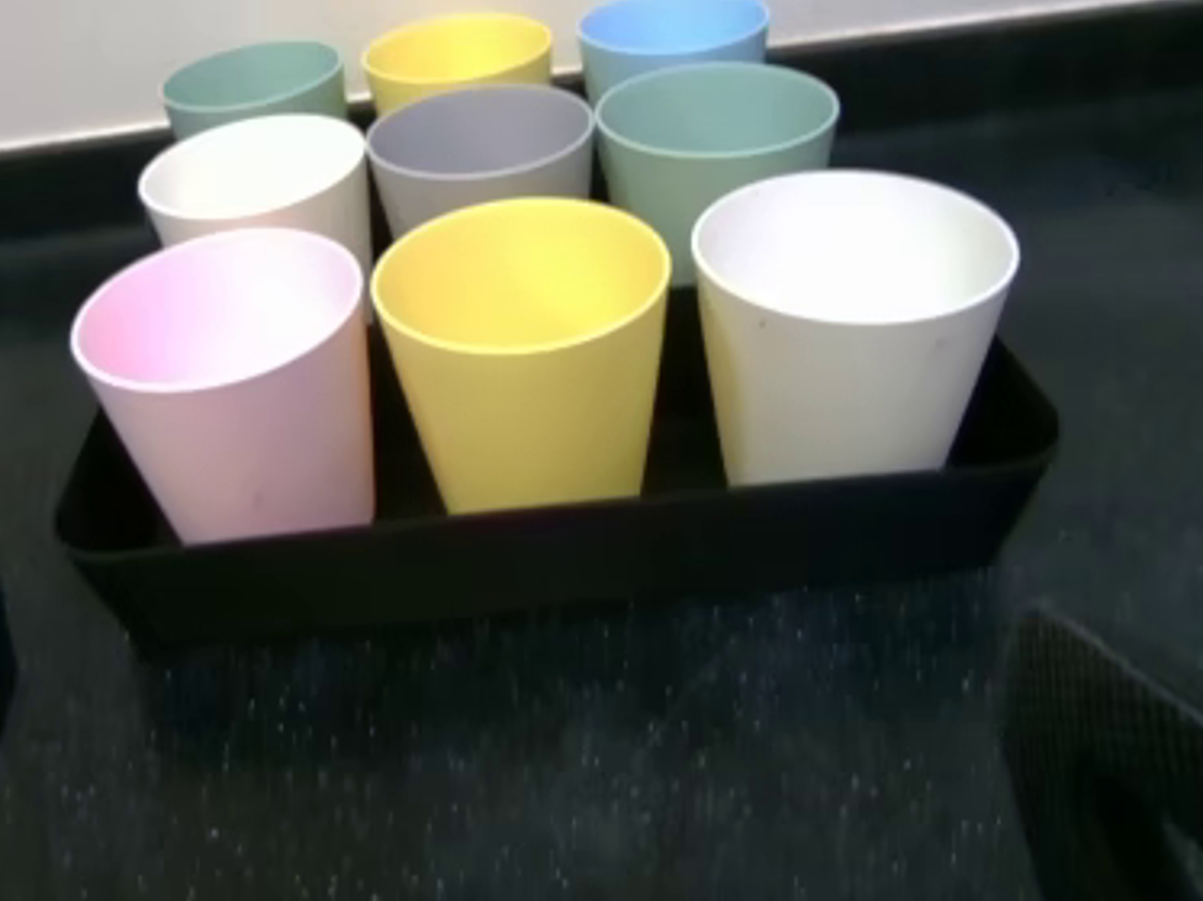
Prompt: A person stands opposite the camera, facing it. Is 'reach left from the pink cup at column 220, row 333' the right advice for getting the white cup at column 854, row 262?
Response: yes

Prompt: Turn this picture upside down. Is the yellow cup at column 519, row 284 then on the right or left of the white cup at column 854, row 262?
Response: right

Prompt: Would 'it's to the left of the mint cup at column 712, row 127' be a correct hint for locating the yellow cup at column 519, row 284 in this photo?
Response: yes

